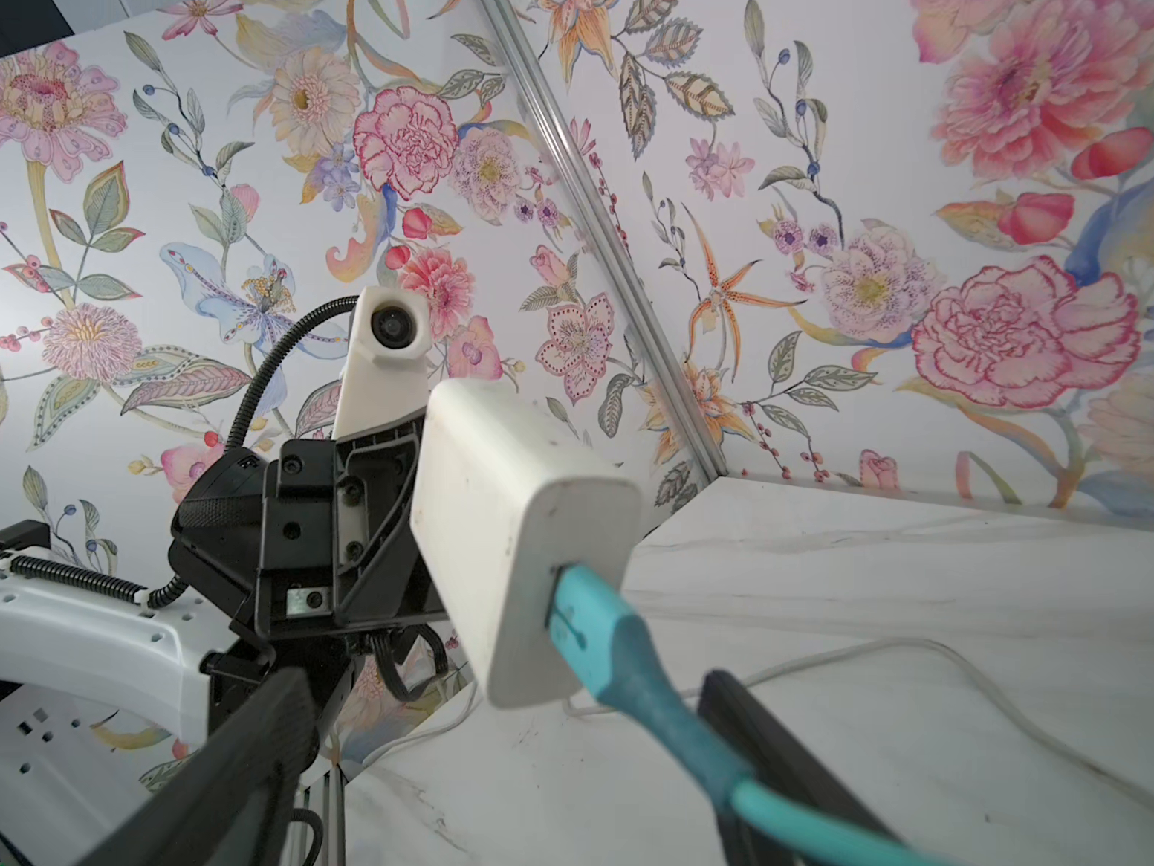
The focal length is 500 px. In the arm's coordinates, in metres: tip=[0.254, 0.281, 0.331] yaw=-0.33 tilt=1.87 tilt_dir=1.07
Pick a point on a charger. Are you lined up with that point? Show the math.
Charger: pixel (525, 535)
Going straight down, the gripper lands at: (507, 706)
Offset right in the image ≈ 0.019 m
Offset up in the image ≈ -0.008 m, after correcting for the viewing angle (in raw pixels, the point is above the landing spot)
Image right, in the arm's axes = (cos(yaw), sin(yaw)) = (cos(-0.33), sin(-0.33)) = (0.946, -0.324)
Image up, in the arm's axes = (-sin(yaw), cos(yaw)) = (0.324, 0.946)
Move = offset right * image right + offset up * image up = 0.019 * (0.946, -0.324) + (-0.008) * (0.324, 0.946) = (0.015, -0.014) m
Goal = tip + move = (0.254, 0.281) + (0.015, -0.014) = (0.269, 0.267) m
Distance to move = sqrt(0.015^2 + (-0.014)^2) = 0.021 m
Lined up (within 0.02 m)? 0.021 >= 0.02, so no
